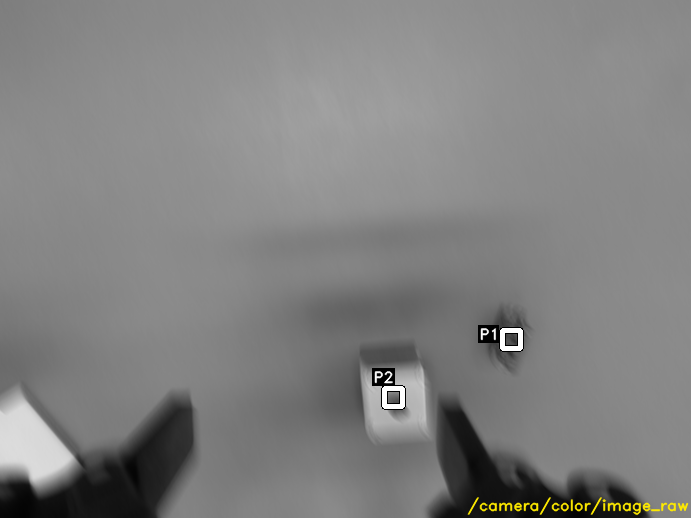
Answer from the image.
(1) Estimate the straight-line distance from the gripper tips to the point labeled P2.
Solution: 14.0 inches.
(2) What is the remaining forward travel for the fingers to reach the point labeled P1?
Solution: 12.9 inches.
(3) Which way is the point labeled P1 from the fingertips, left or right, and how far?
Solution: 8.2 inches to the right.
